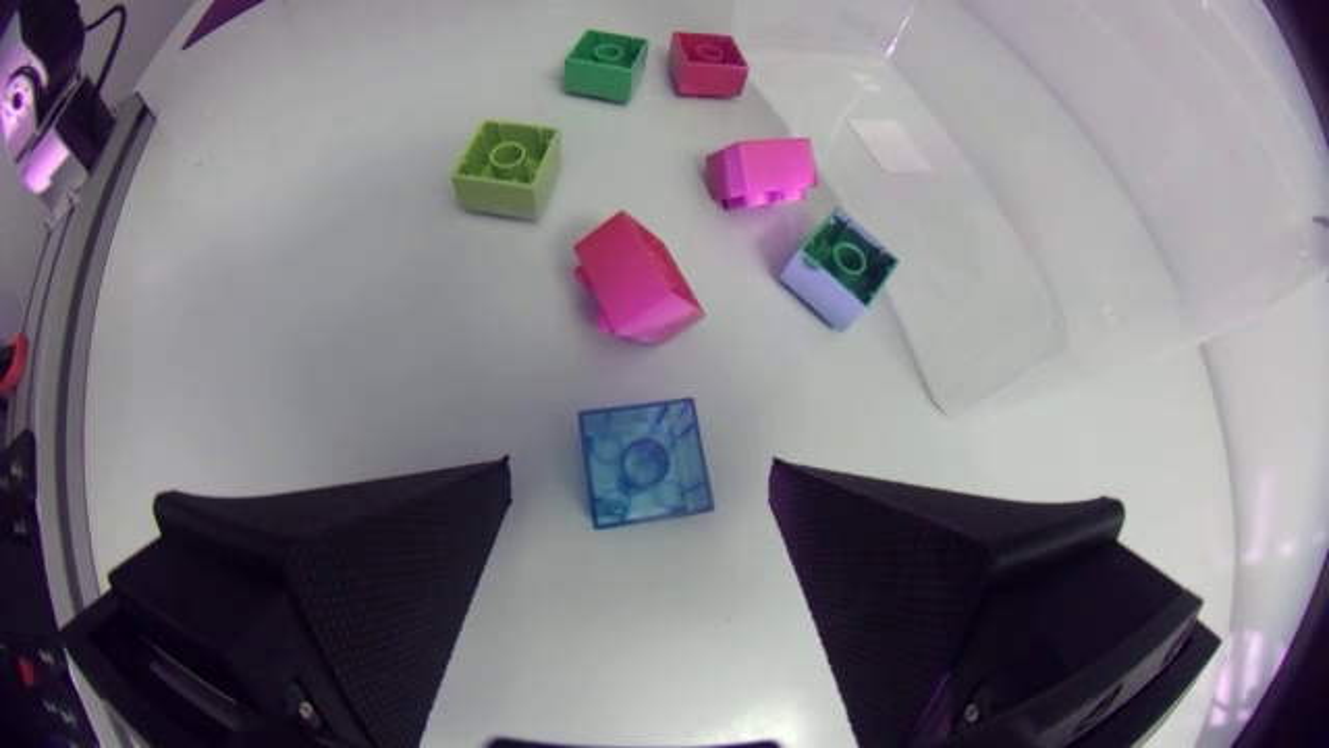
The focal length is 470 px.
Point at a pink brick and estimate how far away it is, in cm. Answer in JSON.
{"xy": [630, 277], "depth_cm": 12.9}
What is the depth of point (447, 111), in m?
0.189
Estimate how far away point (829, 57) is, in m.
0.246
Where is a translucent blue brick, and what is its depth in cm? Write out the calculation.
Location: (648, 485)
Edges: (586, 471), (703, 452)
Span in pixels = √((703 − 586)² + (471 − 452)²) = 119 px
Actual span ≈ 3.0 cm
Distance = focal length × actual span ÷ span in pixels = 470 × 3.0 ÷ 119 = 11.8 cm
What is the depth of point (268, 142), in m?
0.175
